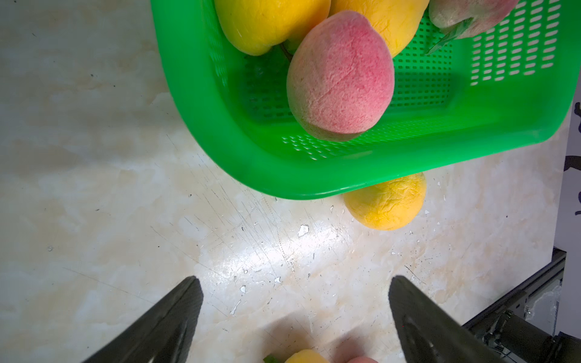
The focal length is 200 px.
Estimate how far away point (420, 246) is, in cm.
29.8
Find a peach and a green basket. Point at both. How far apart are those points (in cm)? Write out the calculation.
Peach: pixel (339, 78), depth: about 11.2 cm
Green basket: pixel (481, 100), depth: about 26.1 cm
Gap in the image plane: about 22.1 cm
Depth gap = 26.1 - 11.2 = 14.9 cm
Total distance = sqrt(gap in the image plane^2 + depth gap^2) = sqrt(22.1^2 + 14.9^2) = 26.7 cm
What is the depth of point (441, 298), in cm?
33.5
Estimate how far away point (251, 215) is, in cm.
19.3
